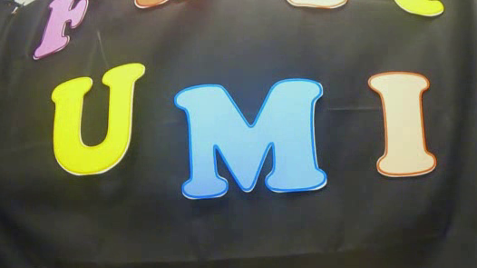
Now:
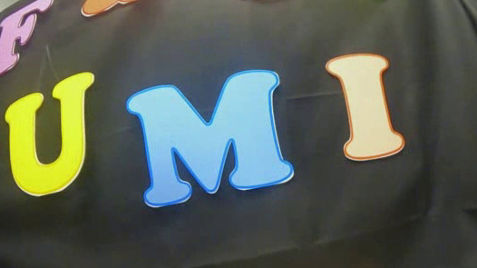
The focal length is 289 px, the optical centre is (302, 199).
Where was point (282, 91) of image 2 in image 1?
[324, 102]
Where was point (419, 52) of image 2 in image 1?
[459, 75]
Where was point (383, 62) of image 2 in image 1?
[423, 82]
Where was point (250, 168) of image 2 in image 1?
[286, 172]
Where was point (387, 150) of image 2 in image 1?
[418, 169]
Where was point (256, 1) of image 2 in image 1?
[306, 10]
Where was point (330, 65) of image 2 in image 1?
[372, 81]
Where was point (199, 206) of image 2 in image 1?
[233, 203]
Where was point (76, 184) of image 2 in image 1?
[117, 169]
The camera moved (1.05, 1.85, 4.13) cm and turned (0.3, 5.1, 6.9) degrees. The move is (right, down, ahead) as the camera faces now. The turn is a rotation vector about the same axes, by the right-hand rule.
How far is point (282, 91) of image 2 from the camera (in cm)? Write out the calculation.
In image 1: (324, 102)
Lens distortion: too large to triangulate
Depth: about 59.8 cm
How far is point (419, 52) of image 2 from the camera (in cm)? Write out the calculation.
In image 1: (459, 75)
Lens distortion: too large to triangulate
Depth: about 62.3 cm
